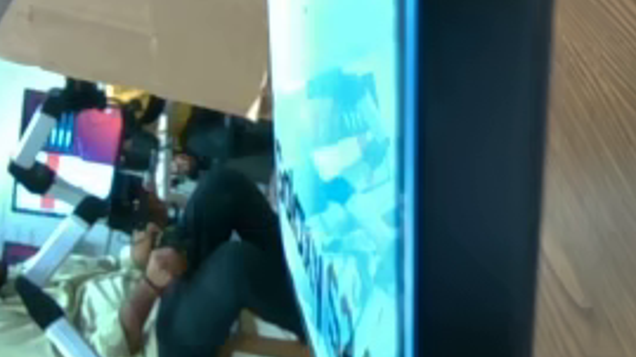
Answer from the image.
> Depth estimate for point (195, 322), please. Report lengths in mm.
2025mm
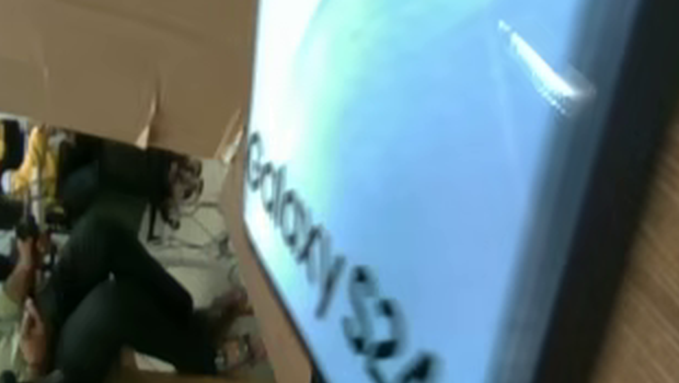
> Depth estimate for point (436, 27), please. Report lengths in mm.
55mm
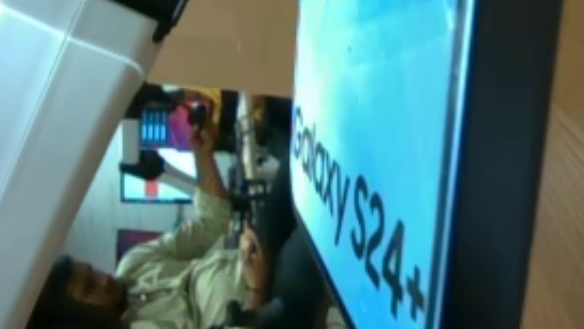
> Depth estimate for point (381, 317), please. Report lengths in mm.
68mm
